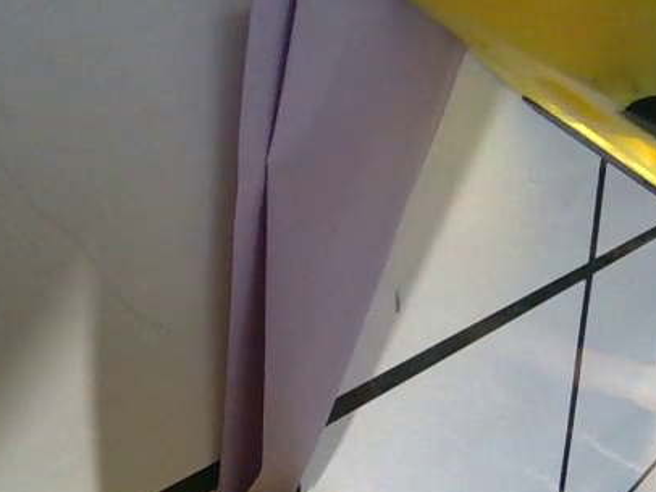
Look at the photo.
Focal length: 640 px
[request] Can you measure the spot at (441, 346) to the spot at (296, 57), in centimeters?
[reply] 6.0 cm
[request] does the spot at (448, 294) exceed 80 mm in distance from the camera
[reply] yes
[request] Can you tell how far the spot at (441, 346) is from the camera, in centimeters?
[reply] 11.6 cm
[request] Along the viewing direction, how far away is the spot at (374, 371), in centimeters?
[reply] 10.3 cm
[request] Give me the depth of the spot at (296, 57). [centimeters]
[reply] 7.9 cm
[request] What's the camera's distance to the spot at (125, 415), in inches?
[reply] 2.8 in
